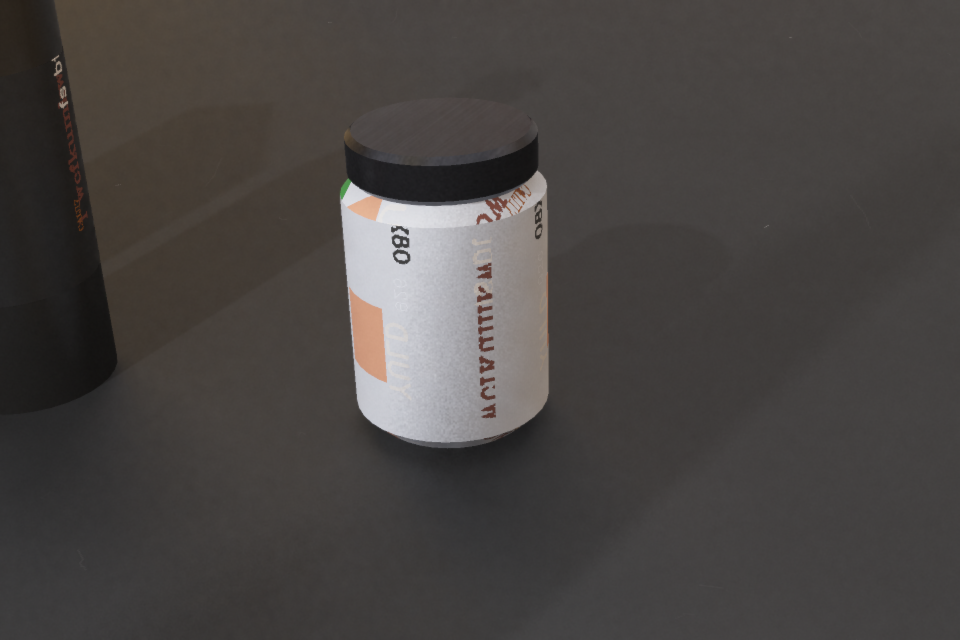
Distance from camera to pixel (129, 619): does it exceed 0.9 meters? Write 1 for yes and 0 for no. 0
camera to the jar at (447, 269) distance pls 0.388 meters.
i need the depth for pixel (136, 495) 0.405 meters.
camera to pixel (495, 240) distance pls 0.388 meters.
Pixel (54, 322) — depth? 0.443 meters.
How far do you reckon the jar at (447, 269) is from pixel (495, 240)? 0.016 meters.
